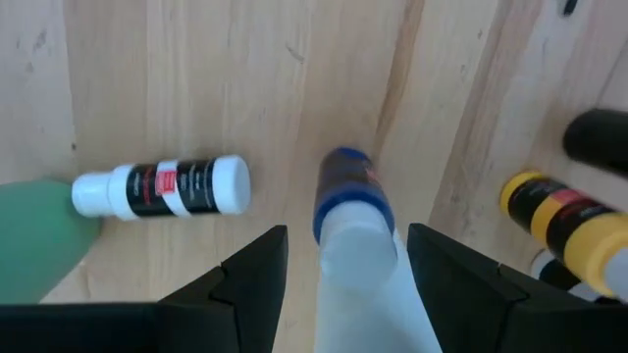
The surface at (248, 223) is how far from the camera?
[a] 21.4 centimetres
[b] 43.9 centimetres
a
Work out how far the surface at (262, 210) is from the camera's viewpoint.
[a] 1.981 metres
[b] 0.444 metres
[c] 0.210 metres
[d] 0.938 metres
c
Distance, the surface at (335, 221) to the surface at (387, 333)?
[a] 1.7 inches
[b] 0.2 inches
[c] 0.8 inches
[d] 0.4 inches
a
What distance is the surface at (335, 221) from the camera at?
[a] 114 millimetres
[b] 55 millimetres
a
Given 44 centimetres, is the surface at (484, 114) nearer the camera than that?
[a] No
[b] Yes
b
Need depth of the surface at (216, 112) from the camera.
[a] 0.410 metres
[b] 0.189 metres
b
